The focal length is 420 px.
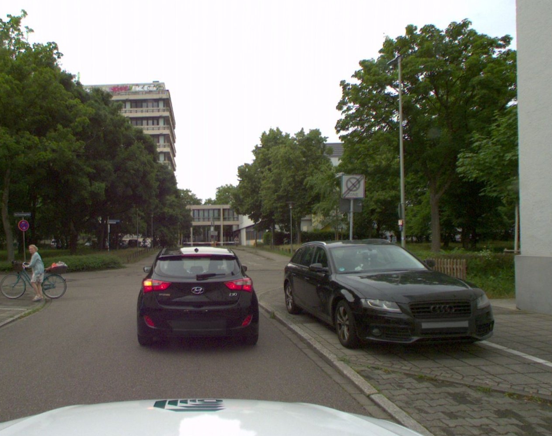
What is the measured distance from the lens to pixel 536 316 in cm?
815

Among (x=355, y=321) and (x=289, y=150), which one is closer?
(x=355, y=321)

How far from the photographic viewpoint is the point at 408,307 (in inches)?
221

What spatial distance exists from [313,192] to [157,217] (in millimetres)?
27472

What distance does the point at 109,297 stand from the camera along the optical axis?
1122 cm

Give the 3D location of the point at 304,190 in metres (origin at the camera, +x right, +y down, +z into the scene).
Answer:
(2.20, -2.59, 43.41)

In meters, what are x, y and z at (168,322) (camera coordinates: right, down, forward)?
(-1.48, 1.39, 5.44)

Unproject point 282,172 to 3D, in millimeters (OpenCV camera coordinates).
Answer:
(69, -4377, 43276)

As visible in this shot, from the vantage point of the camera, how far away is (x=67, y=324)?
7398mm

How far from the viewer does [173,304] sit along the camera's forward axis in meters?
5.45

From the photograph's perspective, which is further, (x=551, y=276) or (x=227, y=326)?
(x=551, y=276)

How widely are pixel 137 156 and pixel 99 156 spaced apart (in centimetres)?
279

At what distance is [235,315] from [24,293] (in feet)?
28.1

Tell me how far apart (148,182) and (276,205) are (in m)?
17.2

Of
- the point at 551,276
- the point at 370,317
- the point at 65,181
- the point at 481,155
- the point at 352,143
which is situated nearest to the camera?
the point at 370,317

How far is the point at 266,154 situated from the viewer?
163 ft

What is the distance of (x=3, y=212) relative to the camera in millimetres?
21785

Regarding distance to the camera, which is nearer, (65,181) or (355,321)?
(355,321)

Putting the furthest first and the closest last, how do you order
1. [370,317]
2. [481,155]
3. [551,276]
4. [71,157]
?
[71,157] > [481,155] > [551,276] > [370,317]

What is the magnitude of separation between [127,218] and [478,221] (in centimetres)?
3194

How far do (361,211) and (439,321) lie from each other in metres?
39.6

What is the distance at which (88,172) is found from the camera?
26127 millimetres

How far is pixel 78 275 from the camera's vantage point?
19.2 m
